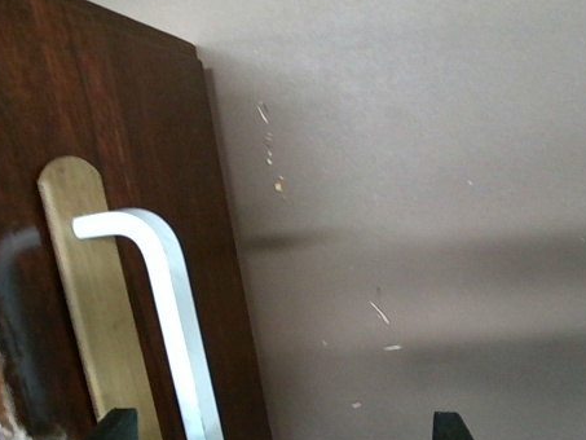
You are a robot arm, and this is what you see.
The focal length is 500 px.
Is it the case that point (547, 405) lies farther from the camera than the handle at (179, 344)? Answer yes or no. yes
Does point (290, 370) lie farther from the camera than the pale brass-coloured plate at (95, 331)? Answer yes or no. yes
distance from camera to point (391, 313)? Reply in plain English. Point (391, 313) is at a depth of 307 millimetres.
